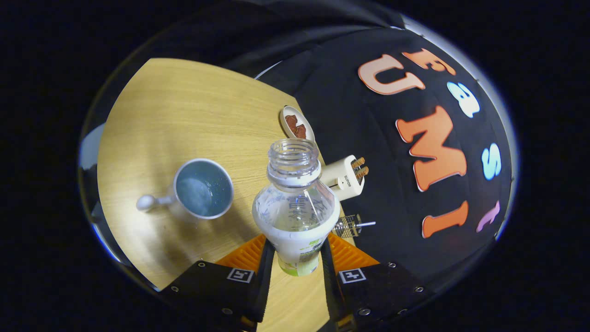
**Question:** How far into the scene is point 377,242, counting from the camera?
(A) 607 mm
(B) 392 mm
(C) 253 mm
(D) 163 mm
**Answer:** A

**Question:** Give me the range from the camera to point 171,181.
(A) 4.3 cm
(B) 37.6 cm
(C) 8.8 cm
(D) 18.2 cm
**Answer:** D

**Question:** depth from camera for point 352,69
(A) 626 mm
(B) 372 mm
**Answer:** A

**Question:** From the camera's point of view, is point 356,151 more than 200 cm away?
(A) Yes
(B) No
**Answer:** B

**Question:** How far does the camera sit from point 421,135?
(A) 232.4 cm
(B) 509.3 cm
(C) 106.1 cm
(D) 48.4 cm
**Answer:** D

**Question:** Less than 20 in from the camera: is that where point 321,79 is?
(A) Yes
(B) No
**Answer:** B

